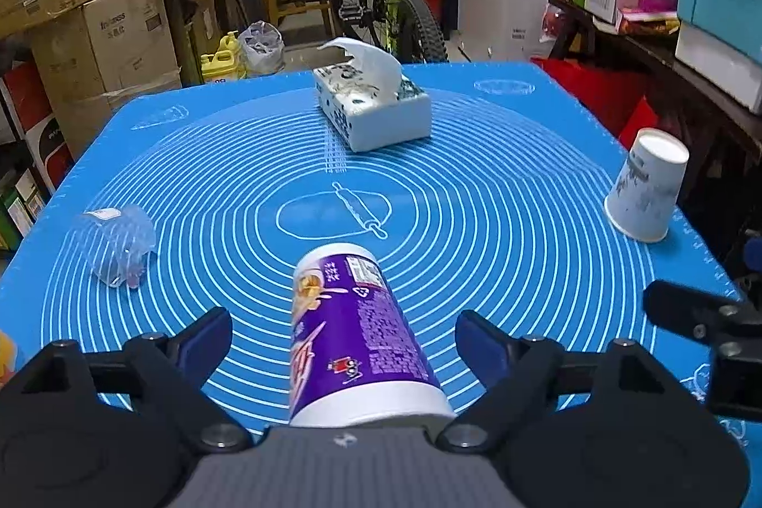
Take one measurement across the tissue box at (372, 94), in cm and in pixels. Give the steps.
Actual size ≈ 11.2 cm
Edge pixels: (360, 41), (385, 147)
Apparent size = √((385 − 360)² + (147 − 41)²) = 109 px
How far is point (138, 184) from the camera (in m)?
0.408
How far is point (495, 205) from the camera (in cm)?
34.1
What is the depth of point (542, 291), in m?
0.266
